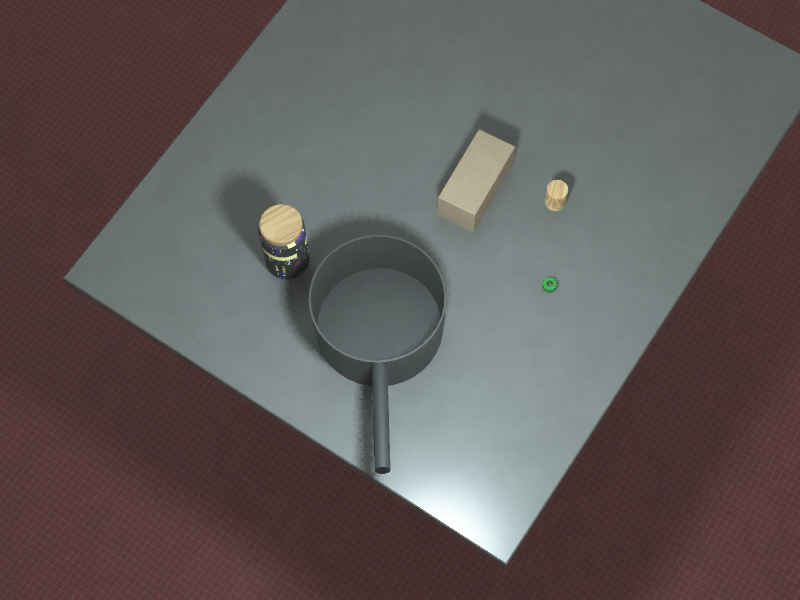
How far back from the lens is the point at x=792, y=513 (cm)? 304cm
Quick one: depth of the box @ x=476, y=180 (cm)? 241cm
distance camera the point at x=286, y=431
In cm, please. 311cm
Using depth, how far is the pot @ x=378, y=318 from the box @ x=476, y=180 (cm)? 26cm
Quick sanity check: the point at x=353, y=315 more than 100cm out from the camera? yes
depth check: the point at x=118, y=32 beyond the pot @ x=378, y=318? yes
